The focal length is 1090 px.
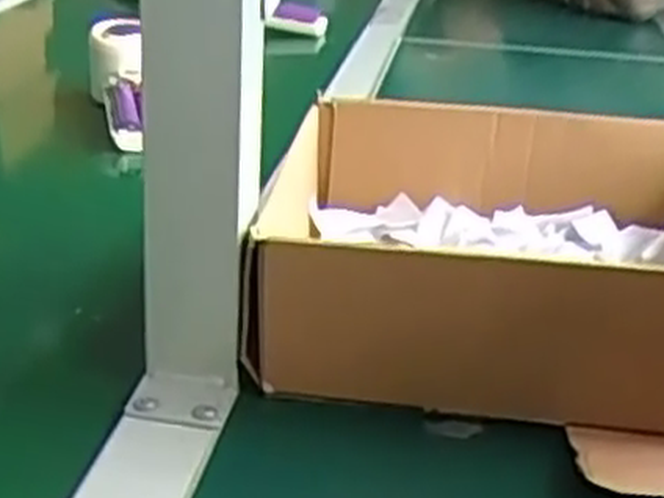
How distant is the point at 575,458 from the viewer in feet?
1.37

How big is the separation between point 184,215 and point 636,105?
2.797ft

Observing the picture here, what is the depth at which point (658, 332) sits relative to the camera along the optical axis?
0.43 metres

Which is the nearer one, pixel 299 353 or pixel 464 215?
pixel 299 353

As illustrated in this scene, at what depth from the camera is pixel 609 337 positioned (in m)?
0.43

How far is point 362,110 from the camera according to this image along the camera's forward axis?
61.1cm

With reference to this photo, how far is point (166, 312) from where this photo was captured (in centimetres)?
44.6

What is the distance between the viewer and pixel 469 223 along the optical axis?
585 mm

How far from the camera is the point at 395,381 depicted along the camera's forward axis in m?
0.44

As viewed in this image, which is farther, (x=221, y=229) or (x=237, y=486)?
(x=221, y=229)

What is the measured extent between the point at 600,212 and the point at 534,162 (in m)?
0.04

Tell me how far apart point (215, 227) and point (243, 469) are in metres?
0.10

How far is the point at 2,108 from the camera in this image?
1355mm

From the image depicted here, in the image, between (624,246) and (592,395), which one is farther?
(624,246)

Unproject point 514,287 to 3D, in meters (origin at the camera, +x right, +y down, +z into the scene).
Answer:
(0.068, 0.015, 0.416)

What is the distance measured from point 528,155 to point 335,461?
247mm

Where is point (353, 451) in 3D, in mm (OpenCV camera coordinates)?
(8, 80, 427)

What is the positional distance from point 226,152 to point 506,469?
16.5 centimetres

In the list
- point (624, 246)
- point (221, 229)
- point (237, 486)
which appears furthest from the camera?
point (624, 246)

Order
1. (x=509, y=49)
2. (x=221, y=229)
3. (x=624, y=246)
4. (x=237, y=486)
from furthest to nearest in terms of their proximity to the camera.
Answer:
1. (x=509, y=49)
2. (x=624, y=246)
3. (x=221, y=229)
4. (x=237, y=486)

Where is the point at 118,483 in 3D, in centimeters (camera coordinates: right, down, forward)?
(-7.6, 8.4, 38.2)

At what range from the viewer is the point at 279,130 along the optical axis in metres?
1.20

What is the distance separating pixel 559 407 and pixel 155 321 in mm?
167
